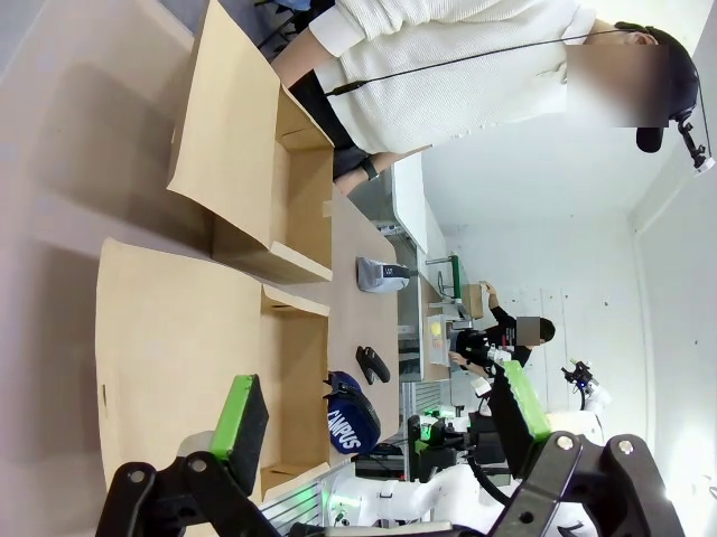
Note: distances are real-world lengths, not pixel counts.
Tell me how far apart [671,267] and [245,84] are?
11.564ft

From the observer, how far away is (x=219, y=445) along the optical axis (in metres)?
0.102

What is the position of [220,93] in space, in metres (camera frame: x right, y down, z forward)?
(-0.128, -0.168, 0.336)

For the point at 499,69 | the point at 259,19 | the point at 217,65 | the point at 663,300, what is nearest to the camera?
the point at 217,65

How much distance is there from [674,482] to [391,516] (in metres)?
2.777

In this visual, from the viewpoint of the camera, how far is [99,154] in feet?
1.058

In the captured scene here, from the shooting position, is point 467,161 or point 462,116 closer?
point 462,116

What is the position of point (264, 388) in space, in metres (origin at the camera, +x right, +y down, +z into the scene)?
(-0.136, 0.166, 0.565)

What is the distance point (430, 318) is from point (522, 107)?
1.604 m

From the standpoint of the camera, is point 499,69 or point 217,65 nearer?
point 217,65

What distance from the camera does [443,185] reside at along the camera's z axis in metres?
3.337

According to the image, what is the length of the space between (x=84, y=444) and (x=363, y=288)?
29.71 inches

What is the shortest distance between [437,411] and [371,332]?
4.412ft

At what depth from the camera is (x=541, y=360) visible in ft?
10.808

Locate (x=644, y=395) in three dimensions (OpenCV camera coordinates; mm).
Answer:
(2498, 1058, 2817)

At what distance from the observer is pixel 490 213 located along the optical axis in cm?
363.3

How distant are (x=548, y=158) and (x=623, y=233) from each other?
1.275 m

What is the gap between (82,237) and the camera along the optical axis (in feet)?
1.004

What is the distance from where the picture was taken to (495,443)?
0.603 m

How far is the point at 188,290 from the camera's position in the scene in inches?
12.86

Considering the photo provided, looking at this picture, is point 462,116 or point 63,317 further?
point 462,116

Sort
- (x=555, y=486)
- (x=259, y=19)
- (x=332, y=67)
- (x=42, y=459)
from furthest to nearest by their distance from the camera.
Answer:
(x=259, y=19)
(x=332, y=67)
(x=42, y=459)
(x=555, y=486)

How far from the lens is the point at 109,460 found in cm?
22.0
